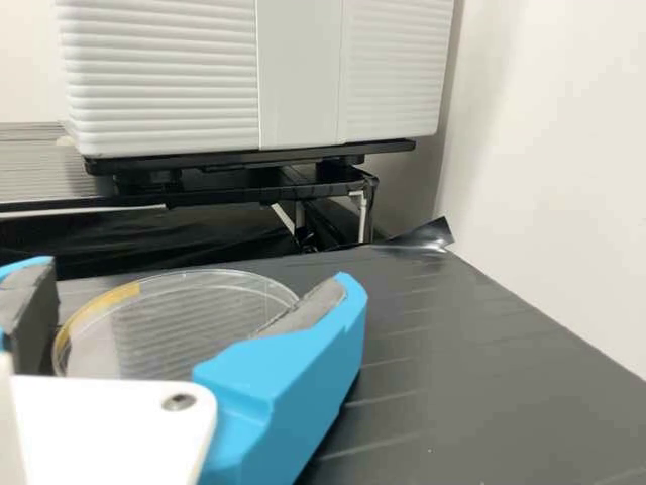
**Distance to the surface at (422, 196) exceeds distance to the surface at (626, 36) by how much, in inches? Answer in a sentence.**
Depth difference is 9.1 in.

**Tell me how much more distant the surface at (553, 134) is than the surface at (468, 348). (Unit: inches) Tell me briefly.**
Close to 7.0 in.

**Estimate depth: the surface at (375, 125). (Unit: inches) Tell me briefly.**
Approximately 15.9 in.

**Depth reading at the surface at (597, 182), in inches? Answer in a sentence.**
That's 13.1 in.

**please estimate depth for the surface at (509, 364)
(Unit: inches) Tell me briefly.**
Maybe 6.8 in.

